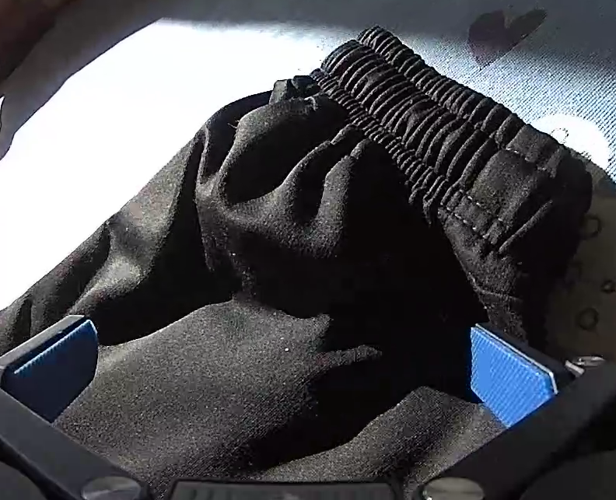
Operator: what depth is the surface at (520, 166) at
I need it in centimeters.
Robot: Approx. 12.9 cm.
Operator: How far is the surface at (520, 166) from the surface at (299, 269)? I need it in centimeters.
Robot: Approx. 7.0 cm.
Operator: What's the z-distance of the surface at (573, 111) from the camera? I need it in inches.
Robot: Approx. 7.6 in.
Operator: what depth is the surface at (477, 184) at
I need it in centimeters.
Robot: Approx. 13.5 cm.
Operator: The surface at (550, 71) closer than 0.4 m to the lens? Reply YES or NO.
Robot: YES.
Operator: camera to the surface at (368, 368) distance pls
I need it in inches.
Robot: Approx. 6.0 in.
